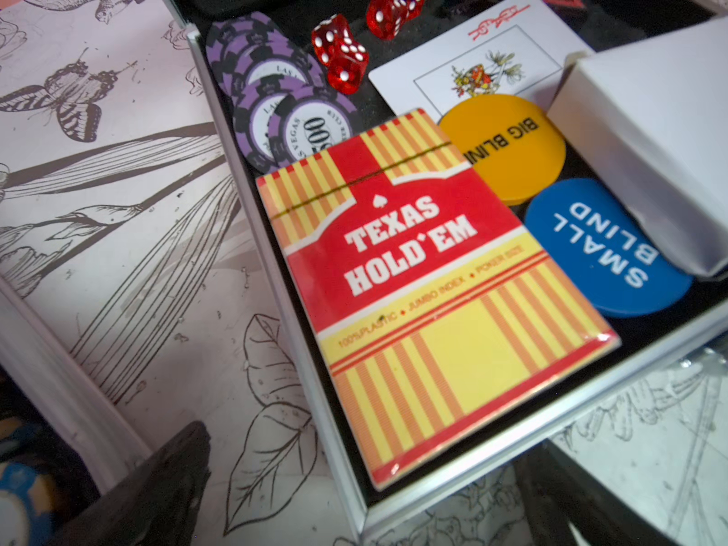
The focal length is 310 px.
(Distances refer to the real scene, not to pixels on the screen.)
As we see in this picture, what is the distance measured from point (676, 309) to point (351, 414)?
0.093 metres

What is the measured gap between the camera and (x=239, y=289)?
0.127 metres

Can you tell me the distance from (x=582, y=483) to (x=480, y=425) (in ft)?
0.080

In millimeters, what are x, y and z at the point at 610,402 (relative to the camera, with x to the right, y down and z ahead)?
(80, 39, 101)

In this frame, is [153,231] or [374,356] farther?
[153,231]

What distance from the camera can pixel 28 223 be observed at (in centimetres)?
15.0

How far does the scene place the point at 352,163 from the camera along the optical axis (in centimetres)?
10.1

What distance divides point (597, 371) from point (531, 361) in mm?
20

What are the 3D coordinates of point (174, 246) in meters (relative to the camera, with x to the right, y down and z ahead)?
(-0.086, -0.011, 0.138)

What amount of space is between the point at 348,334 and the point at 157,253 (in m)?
0.110

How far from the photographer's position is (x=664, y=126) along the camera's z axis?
84mm

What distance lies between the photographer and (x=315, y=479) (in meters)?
0.099

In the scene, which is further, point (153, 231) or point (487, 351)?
point (153, 231)

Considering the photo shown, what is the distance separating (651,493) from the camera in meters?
0.091

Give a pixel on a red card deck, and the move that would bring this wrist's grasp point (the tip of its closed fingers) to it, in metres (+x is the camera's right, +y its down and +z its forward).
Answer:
(416, 293), offset (0.014, -0.044, -0.016)

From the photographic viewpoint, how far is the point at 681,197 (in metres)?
0.079

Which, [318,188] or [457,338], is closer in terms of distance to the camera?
[457,338]

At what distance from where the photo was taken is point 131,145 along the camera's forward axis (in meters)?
0.167
